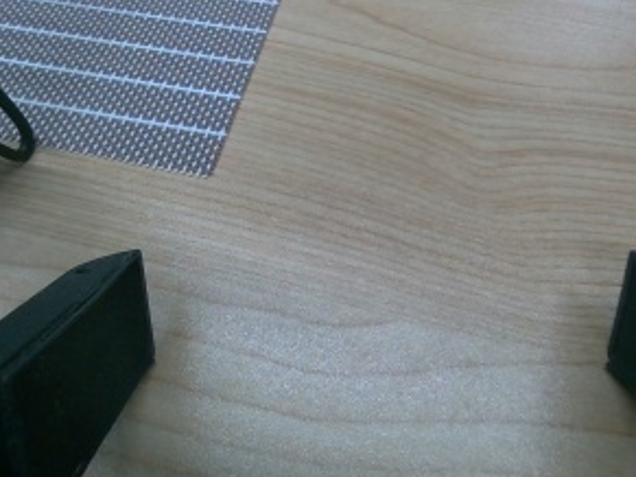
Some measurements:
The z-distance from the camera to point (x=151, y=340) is 9.7 centimeters.
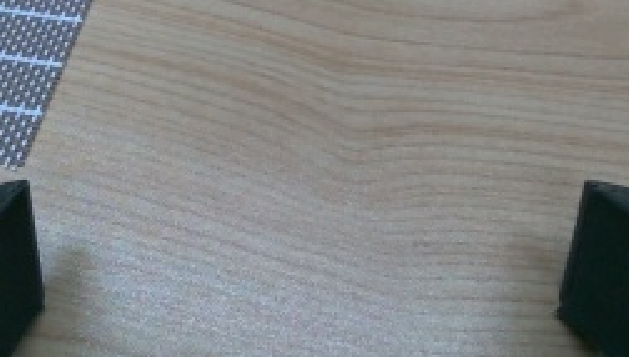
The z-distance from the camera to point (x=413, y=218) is 10.7 centimeters.
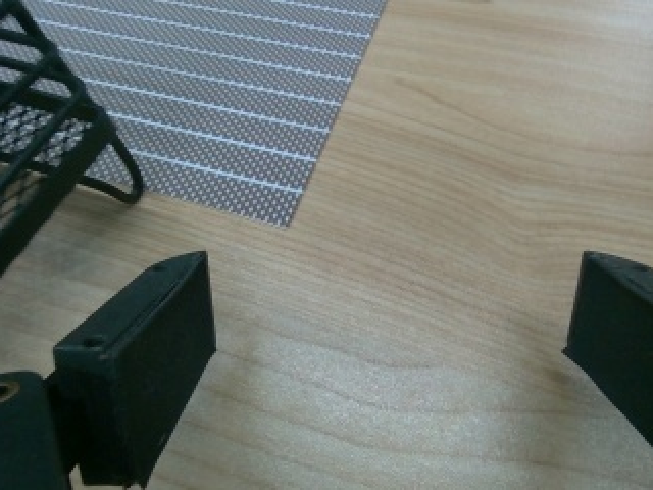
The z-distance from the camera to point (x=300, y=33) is 17.1 centimeters.
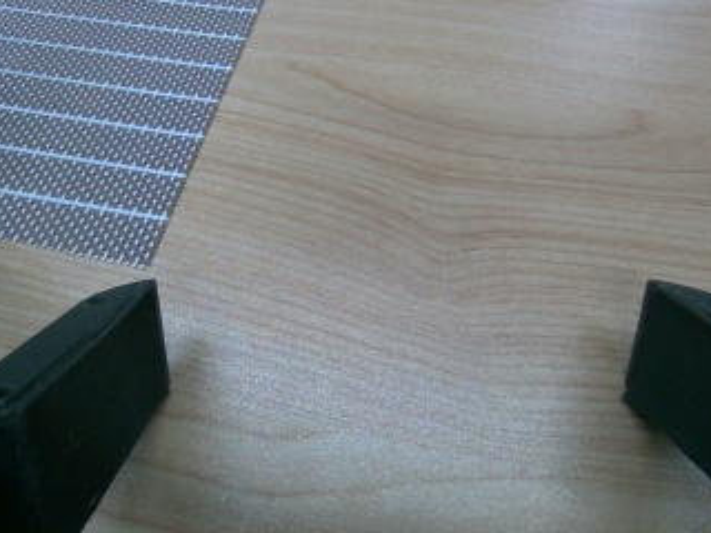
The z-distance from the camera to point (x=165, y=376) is 9.5 centimeters.
